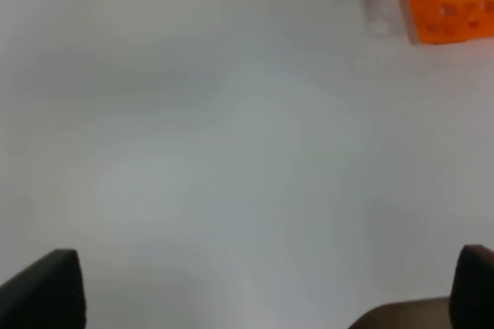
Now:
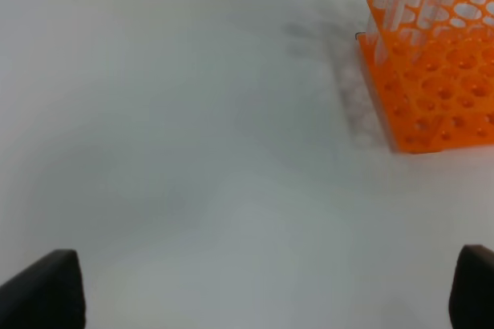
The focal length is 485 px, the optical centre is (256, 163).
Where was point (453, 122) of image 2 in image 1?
[483, 7]
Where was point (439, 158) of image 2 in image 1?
[464, 48]
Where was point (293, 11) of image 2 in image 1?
out of view
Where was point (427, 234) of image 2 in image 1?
[443, 138]
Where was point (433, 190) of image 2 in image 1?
[454, 88]
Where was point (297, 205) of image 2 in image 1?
[302, 107]
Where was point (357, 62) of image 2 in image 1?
out of view
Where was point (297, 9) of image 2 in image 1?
out of view
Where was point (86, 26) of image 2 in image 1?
out of view
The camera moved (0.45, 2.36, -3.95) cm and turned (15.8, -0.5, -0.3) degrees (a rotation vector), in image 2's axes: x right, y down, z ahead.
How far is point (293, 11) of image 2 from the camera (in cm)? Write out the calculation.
Same point in image 1: out of view, so can't triangulate
Estimated depth ≈ 55.8 cm
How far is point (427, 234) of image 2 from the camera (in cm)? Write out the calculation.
Same point in image 1: (443, 138)
Lens distortion: small
Corrected for the turn = (443, 138) rotated by (-15.8, 0.5, 0.3) degrees = (452, 275)
Parallax in y = 275 - 234 = 41 px
Pixels from centre = 275 - 163 = 112 px
Depth = (focal length * move down - pixels from centre * move ahead) / parallax = (485 * 2.36 - 112 * (-3.95)) / 41 = (1144.6 - (-442.4)) / 41 = 1587 / 41 = 38.7 cm
